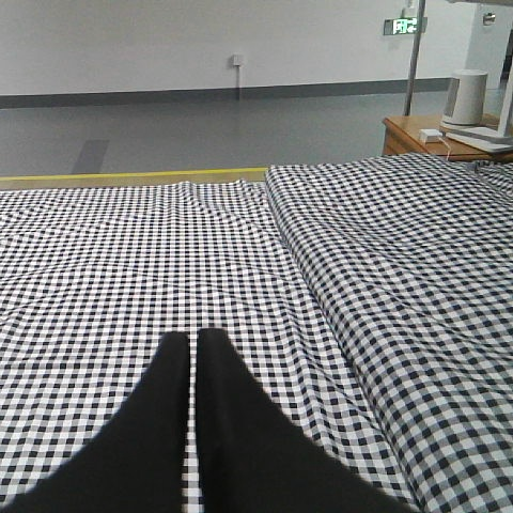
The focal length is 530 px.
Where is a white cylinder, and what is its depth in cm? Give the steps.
Location: (465, 93)
Endpoints: (461, 125), (468, 70)
Span in the image = sqrt((468 - 461)**2 + (125 - 70)**2) = 55 px
Real span ~ 18.4 cm
Depth = focal length * real span / span in the image = 530 * 18.4 / 55 = 177.3 cm
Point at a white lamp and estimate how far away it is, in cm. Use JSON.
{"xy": [494, 141], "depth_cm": 168.1}
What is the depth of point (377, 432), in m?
0.666
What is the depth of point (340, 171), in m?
1.329
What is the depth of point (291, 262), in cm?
106.5
